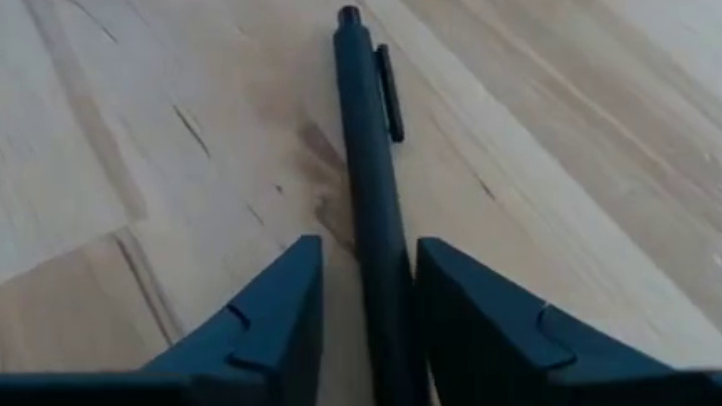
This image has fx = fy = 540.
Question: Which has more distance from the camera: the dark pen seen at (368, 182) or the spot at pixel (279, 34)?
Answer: the spot at pixel (279, 34)

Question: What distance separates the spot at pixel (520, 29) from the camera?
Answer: approximately 6.0 inches

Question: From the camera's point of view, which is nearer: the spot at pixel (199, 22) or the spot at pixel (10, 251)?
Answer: the spot at pixel (10, 251)

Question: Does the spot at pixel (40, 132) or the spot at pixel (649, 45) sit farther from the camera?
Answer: the spot at pixel (649, 45)

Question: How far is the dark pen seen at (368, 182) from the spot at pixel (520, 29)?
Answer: approximately 2.8 inches

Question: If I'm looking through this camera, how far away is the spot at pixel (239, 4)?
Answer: approximately 5.8 inches

